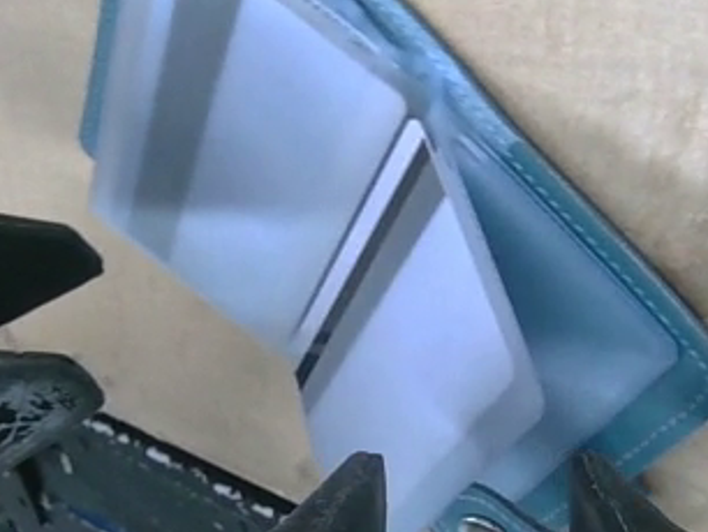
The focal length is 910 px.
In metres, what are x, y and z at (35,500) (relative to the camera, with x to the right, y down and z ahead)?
(-0.146, 0.109, 0.431)

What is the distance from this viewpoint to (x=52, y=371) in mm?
169

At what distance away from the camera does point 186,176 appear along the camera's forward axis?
214 millimetres

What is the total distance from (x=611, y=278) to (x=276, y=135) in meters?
0.075

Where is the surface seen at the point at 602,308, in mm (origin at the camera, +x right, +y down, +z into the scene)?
(44, 7, 157)

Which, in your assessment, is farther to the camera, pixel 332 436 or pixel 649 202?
pixel 332 436

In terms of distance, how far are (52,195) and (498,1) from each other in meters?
0.190

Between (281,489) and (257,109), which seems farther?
(281,489)

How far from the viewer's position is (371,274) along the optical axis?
0.186 m

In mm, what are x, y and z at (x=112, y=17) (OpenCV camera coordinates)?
(-54, -55, 222)

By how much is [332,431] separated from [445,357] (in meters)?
0.055

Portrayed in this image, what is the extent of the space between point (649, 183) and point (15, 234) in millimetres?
125

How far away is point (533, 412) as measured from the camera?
146mm

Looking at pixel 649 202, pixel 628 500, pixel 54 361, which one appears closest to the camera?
pixel 628 500

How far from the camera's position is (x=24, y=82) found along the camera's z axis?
0.283m

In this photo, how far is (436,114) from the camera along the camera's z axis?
166mm

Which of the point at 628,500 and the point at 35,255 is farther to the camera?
the point at 35,255

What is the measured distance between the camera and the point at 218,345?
27.0 centimetres

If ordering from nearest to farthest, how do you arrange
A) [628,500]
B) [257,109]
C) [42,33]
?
[628,500]
[257,109]
[42,33]

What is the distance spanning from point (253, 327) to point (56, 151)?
0.316 ft

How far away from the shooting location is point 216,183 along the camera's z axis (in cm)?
21.0

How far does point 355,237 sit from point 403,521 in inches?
2.30

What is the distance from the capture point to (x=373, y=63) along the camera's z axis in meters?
0.169
